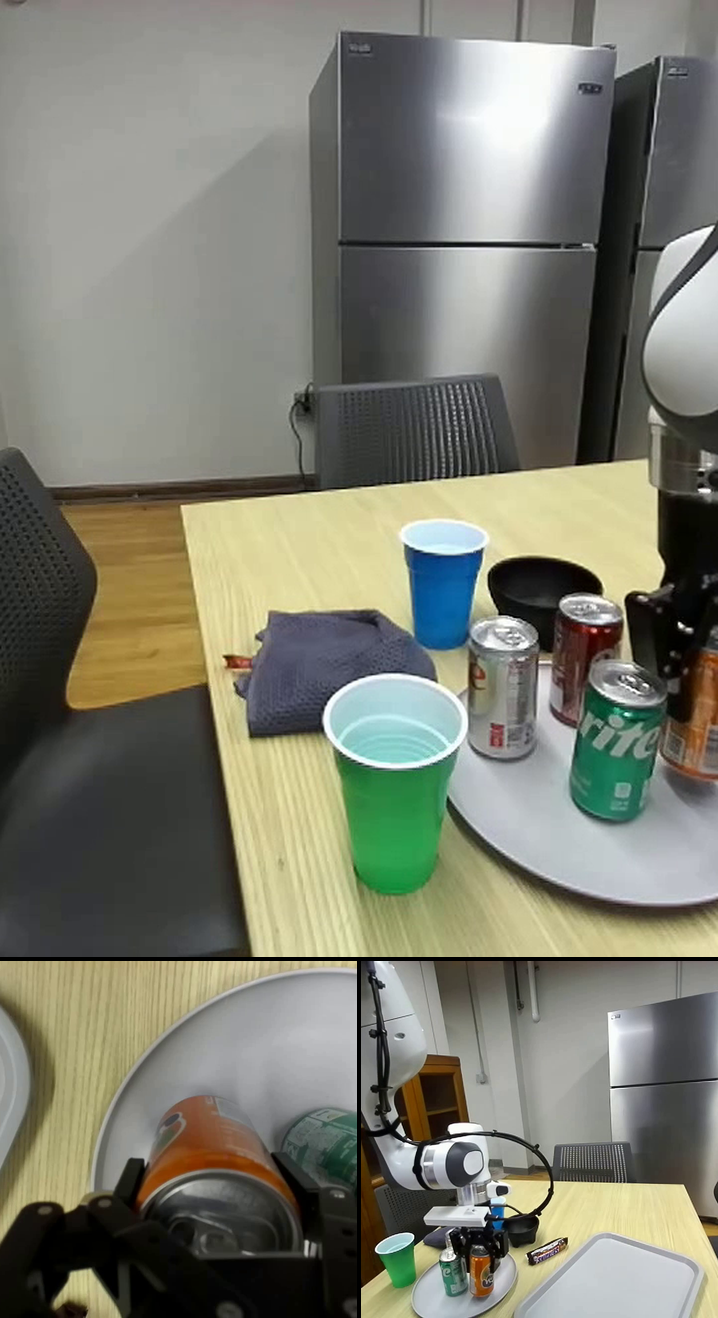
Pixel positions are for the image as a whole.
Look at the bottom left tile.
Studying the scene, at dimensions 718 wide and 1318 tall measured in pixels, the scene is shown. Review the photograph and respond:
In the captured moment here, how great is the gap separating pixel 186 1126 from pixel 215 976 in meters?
0.108

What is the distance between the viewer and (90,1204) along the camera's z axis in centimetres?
11.8

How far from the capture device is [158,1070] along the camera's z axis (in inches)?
8.46

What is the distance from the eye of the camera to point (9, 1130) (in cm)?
20.8

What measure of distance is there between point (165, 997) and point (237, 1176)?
5.36 inches

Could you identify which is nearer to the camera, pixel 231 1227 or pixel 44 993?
pixel 231 1227

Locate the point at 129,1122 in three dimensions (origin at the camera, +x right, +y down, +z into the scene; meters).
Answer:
(-0.030, -0.011, 0.221)

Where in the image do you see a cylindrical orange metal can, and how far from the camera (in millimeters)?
(213, 1152), 130 millimeters

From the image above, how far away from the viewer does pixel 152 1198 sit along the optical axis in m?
0.128

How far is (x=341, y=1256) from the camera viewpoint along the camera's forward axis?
0.290 ft

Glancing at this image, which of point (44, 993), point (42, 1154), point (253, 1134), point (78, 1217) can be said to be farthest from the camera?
point (42, 1154)

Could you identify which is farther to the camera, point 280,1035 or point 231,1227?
point 280,1035

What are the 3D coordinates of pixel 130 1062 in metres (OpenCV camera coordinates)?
(-0.030, -0.048, 0.222)

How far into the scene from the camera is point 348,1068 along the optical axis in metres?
0.232

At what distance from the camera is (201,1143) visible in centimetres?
13.8

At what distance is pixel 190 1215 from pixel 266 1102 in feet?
0.407

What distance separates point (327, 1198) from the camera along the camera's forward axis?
124 mm
